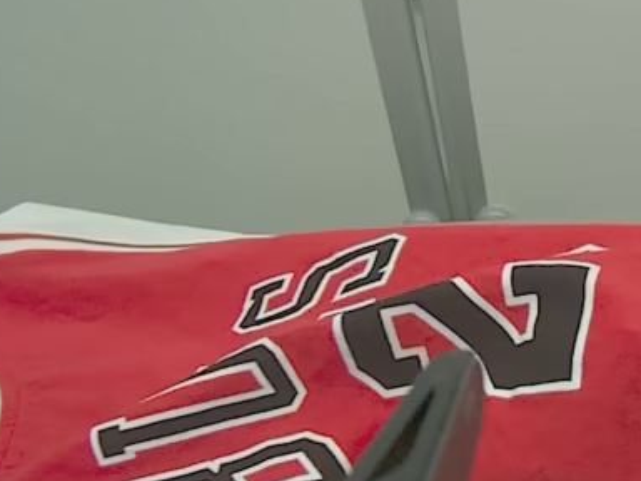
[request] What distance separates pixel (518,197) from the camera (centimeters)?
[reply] approximately 76.0 centimeters
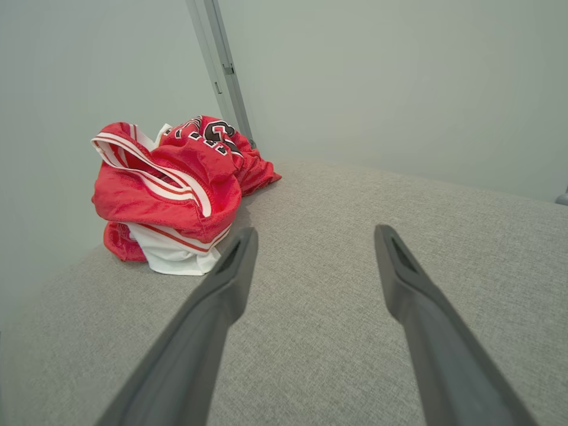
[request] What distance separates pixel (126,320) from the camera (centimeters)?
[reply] approximately 28.0 centimeters
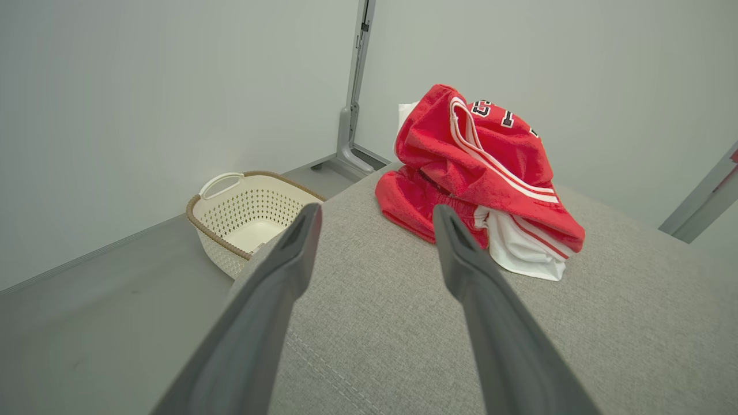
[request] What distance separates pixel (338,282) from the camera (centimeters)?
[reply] approximately 25.6 centimeters
